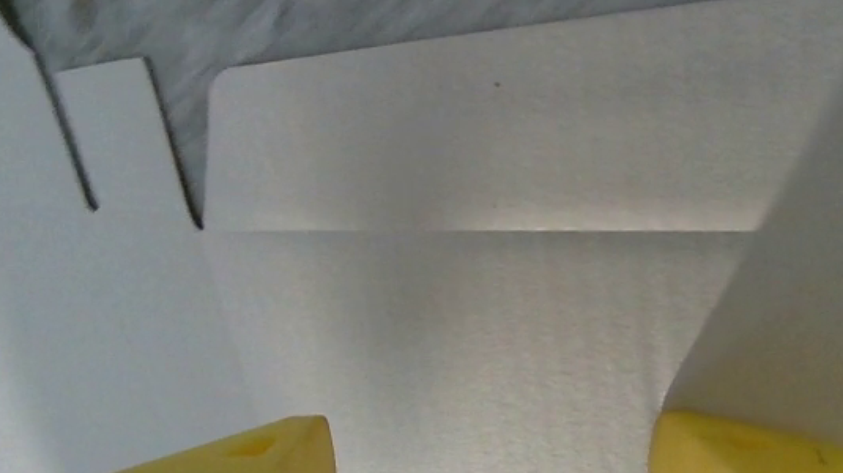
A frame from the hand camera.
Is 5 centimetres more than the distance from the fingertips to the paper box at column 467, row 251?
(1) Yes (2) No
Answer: 1
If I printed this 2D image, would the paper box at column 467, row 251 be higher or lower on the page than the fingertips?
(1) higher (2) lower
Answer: 1
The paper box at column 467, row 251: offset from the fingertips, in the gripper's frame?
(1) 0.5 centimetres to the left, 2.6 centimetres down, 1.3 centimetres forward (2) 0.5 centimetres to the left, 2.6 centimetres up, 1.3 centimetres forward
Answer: 2
